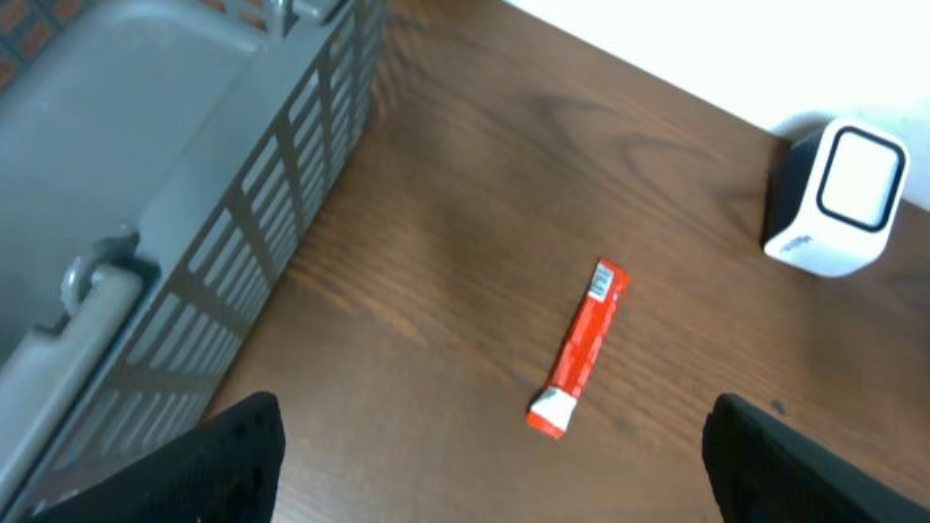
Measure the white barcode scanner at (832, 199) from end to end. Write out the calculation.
True size ~ 14.0 cm
Edge pixels: (811, 271), (856, 122)
Size in pixels = sqrt((856 - 811)**2 + (271 - 122)**2) = 156 px
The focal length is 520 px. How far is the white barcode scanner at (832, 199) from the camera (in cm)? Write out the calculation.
Depth = focal length * true size / size in pixels = 520 * 14.0 / 156 = 46.7 cm
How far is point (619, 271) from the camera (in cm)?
45.9
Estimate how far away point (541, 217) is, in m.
0.47
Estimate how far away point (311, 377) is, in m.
0.39
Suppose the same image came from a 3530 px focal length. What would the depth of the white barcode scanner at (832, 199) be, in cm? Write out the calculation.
Depth = focal length * true size / size in pixels = 3530 * 14.0 / 156 = 316.8 cm
